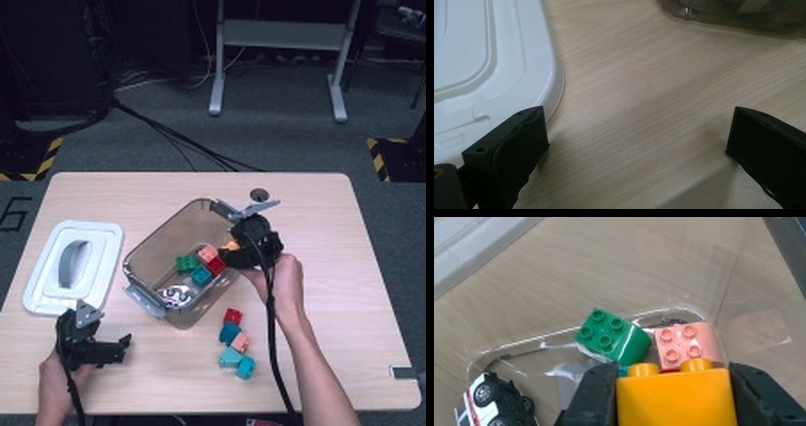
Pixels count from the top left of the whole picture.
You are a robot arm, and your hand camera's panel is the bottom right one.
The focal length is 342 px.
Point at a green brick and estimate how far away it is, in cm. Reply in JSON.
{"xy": [607, 337], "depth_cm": 24.3}
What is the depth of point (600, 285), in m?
0.295
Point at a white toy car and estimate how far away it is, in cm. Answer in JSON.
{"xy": [491, 415], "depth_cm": 20.2}
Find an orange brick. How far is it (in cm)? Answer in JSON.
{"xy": [673, 407], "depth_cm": 9.3}
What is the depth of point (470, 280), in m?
0.304
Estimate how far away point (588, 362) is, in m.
0.263
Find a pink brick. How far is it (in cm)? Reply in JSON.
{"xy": [684, 346], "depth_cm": 23.8}
